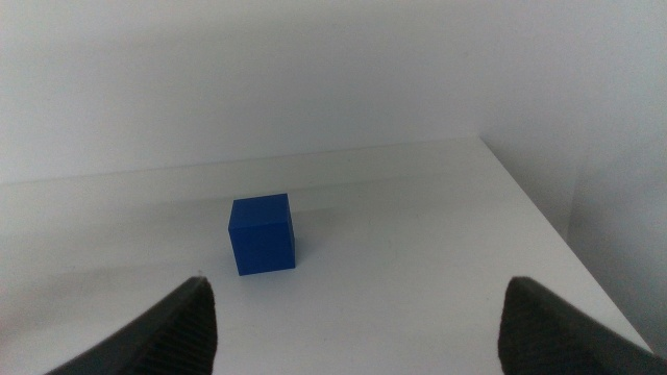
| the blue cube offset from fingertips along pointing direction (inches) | 10.1 |
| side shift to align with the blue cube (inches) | left by 2.6 |
